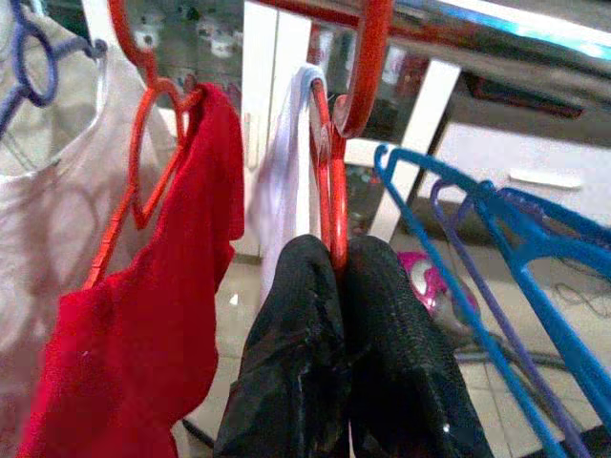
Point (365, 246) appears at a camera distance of 86 millimetres.
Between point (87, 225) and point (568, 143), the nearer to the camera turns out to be point (87, 225).
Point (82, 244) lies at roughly 253 millimetres from the camera.
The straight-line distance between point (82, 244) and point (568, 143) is 971 millimetres.
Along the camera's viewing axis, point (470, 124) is 835 millimetres out.
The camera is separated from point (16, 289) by 224 millimetres.
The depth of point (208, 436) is 825 millimetres.
